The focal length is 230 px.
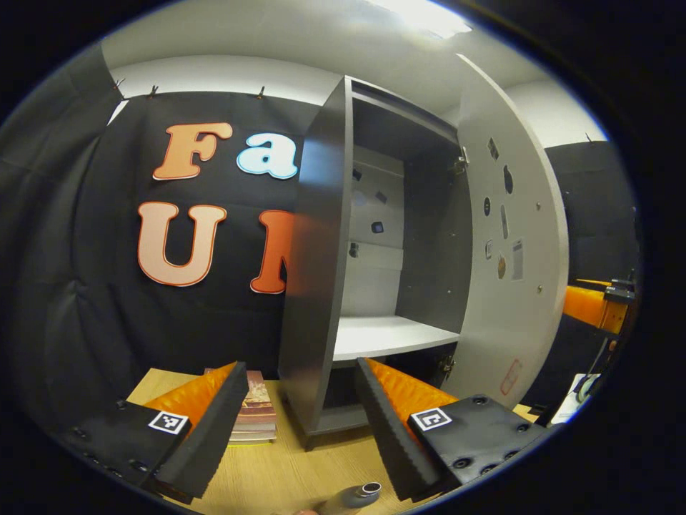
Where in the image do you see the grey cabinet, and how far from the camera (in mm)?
(312, 285), 423 mm

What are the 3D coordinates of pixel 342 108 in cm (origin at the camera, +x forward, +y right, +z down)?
(36.4, 1.8, -33.3)

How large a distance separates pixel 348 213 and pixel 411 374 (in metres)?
0.550

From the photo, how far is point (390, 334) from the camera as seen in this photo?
0.468 m

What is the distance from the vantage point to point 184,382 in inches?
20.50

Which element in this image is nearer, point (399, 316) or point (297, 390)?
point (297, 390)

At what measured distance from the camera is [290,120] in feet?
2.580

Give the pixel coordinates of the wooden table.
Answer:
(277, 472)

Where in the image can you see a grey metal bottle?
[357, 495]

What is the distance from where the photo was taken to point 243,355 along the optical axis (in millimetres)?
671

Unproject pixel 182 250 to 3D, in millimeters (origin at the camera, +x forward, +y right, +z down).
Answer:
(602, -510, -28)

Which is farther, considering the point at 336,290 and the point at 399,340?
the point at 399,340

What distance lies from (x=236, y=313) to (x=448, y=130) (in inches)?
36.34

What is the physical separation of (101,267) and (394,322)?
0.989 meters

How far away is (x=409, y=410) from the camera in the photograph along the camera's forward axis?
3.32 inches

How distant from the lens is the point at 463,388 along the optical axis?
1.296 feet

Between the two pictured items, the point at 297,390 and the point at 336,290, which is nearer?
the point at 336,290

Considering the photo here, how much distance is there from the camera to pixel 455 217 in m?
0.553

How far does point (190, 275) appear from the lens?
609 mm

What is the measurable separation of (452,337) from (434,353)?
0.338 ft
